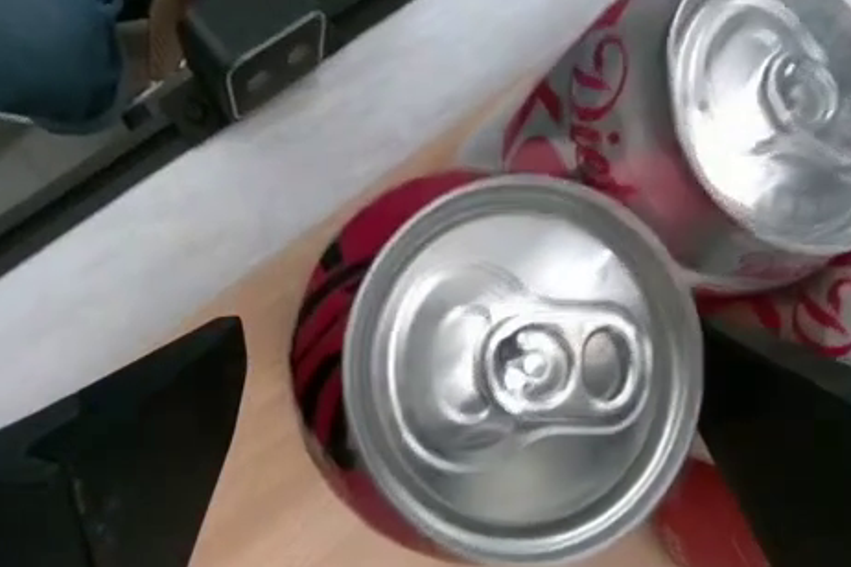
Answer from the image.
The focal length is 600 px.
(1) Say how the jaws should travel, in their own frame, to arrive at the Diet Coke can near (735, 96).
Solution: 4.7 cm to the right, 4.5 cm up, 0.9 cm forward
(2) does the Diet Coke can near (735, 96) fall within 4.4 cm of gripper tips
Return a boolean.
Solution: False
